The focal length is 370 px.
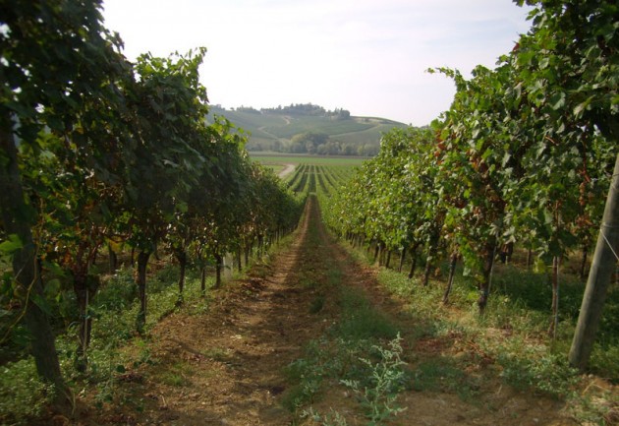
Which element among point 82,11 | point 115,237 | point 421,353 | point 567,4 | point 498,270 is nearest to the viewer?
point 82,11

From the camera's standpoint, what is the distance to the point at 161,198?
14.5 feet

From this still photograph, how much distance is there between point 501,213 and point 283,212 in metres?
17.8

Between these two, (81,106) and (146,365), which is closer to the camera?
(81,106)

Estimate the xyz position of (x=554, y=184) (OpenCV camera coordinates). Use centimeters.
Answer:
(263, -31, 401)

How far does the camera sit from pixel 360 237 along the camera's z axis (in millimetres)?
24312

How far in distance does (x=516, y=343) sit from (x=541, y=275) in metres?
5.42

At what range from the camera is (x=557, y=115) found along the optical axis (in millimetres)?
3871

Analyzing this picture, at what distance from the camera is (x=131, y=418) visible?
4.01 metres

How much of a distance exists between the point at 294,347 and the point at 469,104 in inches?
203

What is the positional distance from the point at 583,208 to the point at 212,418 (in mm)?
5062

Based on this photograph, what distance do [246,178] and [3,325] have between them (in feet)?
16.6

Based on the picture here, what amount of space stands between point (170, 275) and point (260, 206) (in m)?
4.12

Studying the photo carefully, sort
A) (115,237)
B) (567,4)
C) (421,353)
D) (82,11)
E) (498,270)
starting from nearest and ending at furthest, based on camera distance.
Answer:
1. (82,11)
2. (567,4)
3. (115,237)
4. (421,353)
5. (498,270)

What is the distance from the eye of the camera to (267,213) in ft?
56.7

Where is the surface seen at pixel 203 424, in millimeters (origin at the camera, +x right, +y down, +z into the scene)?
(-1188, 2375, 4211)

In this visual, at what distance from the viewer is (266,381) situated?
5551mm

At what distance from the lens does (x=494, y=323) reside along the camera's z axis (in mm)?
6555

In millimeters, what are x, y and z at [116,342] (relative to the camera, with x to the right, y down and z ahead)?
(-3105, 2086, 6023)

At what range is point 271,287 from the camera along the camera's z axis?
12.9 m

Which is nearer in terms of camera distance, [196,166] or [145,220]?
[196,166]

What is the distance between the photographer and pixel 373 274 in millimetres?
14109

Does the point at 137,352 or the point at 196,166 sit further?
the point at 137,352
